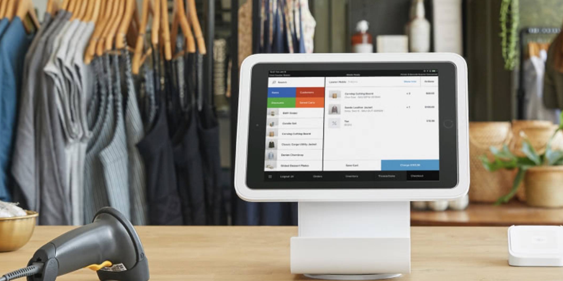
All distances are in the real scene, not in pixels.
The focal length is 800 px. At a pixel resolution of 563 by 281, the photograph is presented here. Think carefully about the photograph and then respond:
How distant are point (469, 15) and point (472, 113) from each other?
533mm

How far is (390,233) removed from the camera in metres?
1.13

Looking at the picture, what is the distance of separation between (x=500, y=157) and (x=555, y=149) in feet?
0.64

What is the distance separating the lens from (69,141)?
2.72 metres

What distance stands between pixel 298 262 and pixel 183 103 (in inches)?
72.4

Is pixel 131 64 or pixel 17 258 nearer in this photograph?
pixel 17 258

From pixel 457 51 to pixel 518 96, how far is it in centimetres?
47

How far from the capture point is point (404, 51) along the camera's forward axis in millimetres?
4339

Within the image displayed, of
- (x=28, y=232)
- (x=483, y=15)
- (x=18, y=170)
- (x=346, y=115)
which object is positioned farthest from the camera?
(x=483, y=15)

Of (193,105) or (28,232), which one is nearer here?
(28,232)

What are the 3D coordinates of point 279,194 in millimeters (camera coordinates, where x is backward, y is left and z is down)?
(-1128, 2, 75)

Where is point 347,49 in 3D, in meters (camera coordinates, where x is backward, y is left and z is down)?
(-4.36, -0.36, -0.50)

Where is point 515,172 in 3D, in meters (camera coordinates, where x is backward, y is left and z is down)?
(-2.76, -0.82, 0.11)

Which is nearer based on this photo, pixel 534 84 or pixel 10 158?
pixel 10 158

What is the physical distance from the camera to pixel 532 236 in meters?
1.22

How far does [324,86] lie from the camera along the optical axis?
1.18 meters

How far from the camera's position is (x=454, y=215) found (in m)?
2.50

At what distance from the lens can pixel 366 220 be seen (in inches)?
44.9

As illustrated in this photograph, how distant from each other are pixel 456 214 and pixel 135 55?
4.07 feet

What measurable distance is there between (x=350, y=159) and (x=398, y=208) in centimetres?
10

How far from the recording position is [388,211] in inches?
44.7

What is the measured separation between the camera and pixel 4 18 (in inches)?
112

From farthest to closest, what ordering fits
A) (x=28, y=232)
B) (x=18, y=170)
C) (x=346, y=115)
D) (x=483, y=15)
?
(x=483, y=15), (x=18, y=170), (x=28, y=232), (x=346, y=115)
